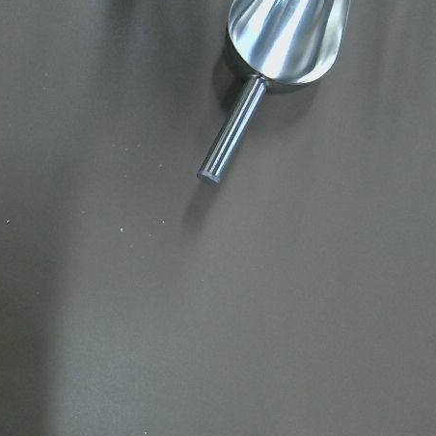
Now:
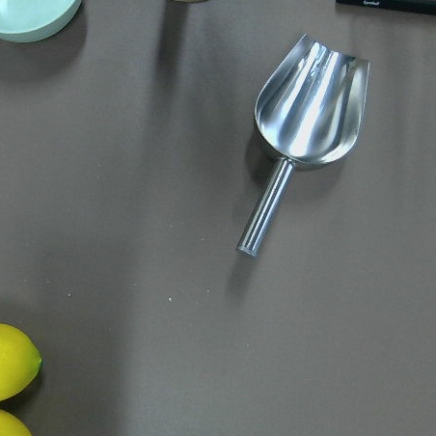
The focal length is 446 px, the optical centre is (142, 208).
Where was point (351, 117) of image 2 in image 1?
[330, 38]
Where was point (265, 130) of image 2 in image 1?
[238, 43]
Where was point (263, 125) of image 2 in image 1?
[236, 37]
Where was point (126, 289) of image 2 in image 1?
[73, 217]
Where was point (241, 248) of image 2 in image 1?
[203, 173]
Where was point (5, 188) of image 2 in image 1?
out of view
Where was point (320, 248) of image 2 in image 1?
[285, 181]
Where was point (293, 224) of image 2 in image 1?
[259, 153]
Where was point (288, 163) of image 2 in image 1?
[261, 82]
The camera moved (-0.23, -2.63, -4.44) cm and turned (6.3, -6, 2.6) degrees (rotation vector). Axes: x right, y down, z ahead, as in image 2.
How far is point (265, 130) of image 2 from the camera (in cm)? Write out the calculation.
Same point in image 1: (238, 43)
Lens distortion: small
Without the rotation = (238, 43) rotated by (-6.3, 6, -2.6) degrees = (277, 88)
Disparity in y = 88 − 130 = -42 px
Pixels from centre = 88 − 208 = -120 px
Depth = (focal length × move down − pixels from centre × move ahead) ÷ disparity = (446 × (-2.63) − (-120) × (-4.44)) ÷ (-42) = (-1172.98 − 532.8) ÷ (-42) = -1705.78 ÷ (-42) = 40.6 cm
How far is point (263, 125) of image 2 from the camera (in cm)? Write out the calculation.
Same point in image 1: (236, 37)
Lens distortion: small
Without the rotation = (236, 37) rotated by (-6.3, 6, -2.6) degrees = (275, 82)
Disparity in y = 82 − 125 = -43 px
Pixels from centre = 82 − 208 = -126 px
Depth = (focal length × move down − pixels from centre × move ahead) ÷ disparity = (446 × (-2.63) − (-126) × (-4.44)) ÷ (-43) = (-1172.98 − 559.44) ÷ (-43) = -1732.42 ÷ (-43) = 40.3 cm
